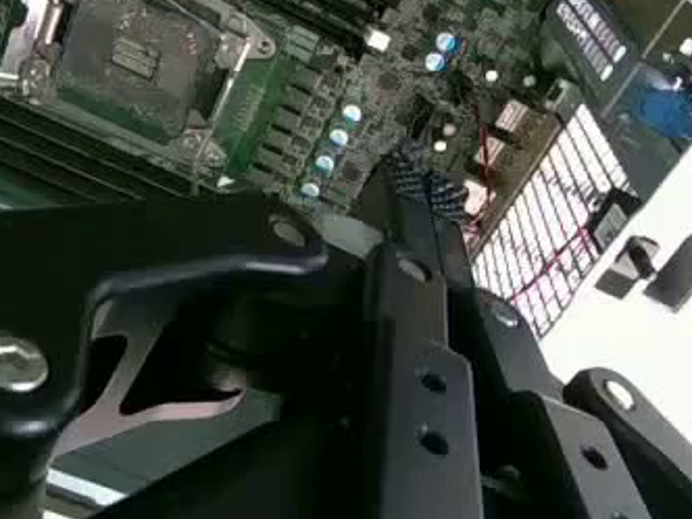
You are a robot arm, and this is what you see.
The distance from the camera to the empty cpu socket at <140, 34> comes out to 13 inches.
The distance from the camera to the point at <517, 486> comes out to 4 inches.
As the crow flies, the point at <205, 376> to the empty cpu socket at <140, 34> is 10 inches.
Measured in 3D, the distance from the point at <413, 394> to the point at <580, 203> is 8 inches.
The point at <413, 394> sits 3 inches from the camera.
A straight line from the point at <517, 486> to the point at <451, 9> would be 11 inches long.
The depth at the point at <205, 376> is 4 inches.
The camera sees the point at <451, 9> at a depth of 13 inches.
